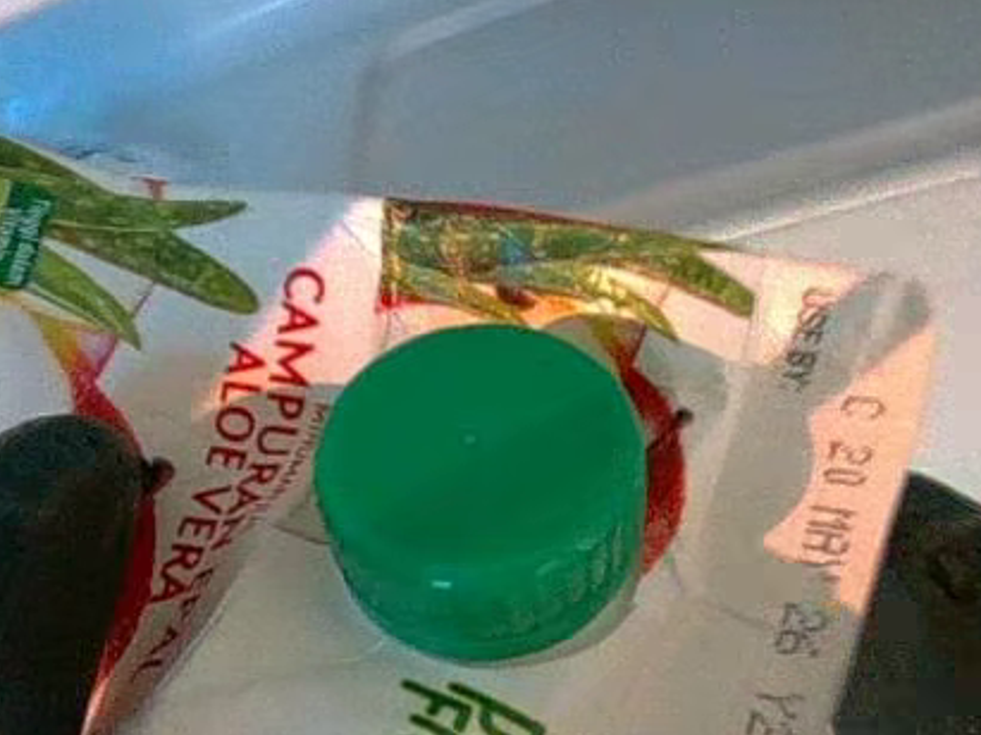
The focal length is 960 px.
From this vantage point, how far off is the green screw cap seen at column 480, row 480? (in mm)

73 millimetres

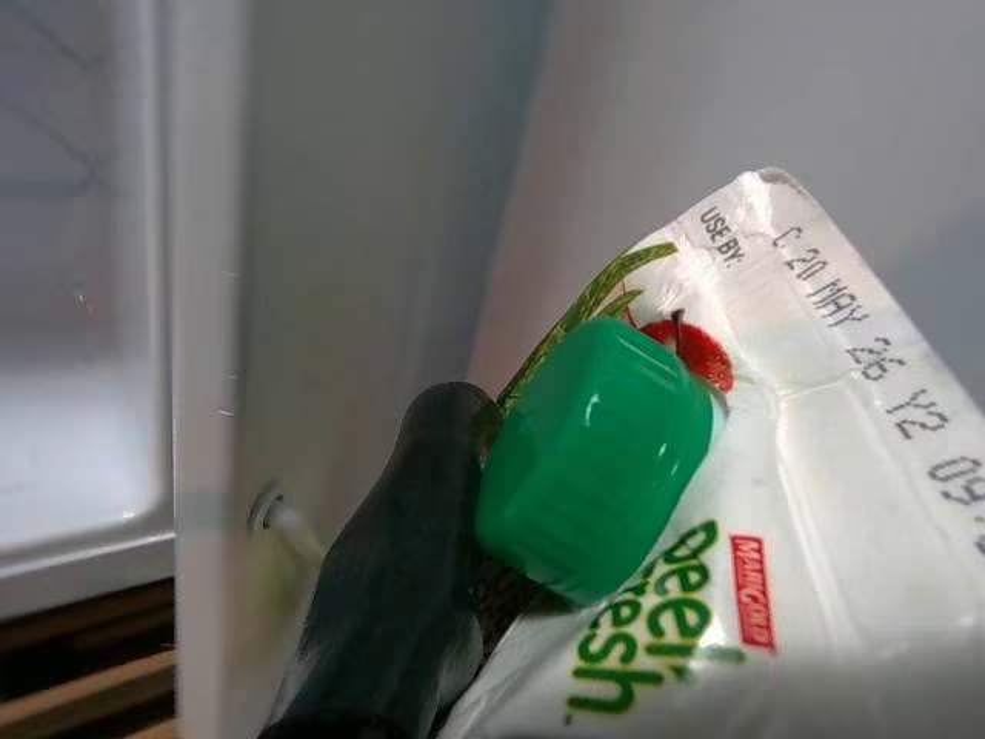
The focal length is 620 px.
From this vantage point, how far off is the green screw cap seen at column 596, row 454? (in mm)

59 millimetres

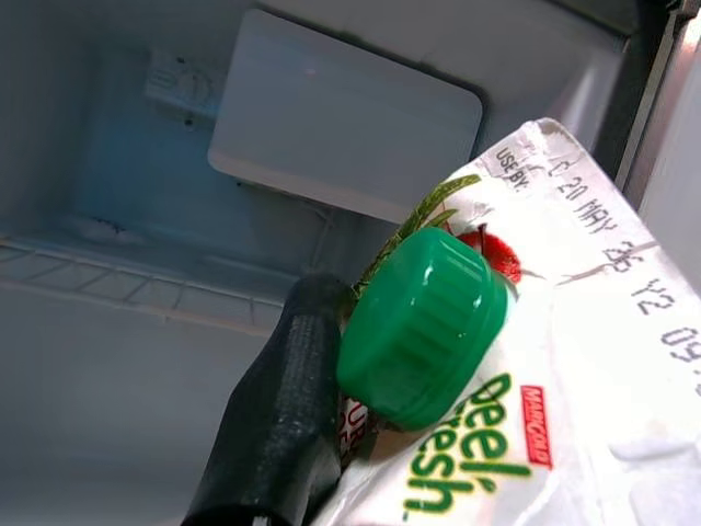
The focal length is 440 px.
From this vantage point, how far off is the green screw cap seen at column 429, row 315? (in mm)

59 millimetres

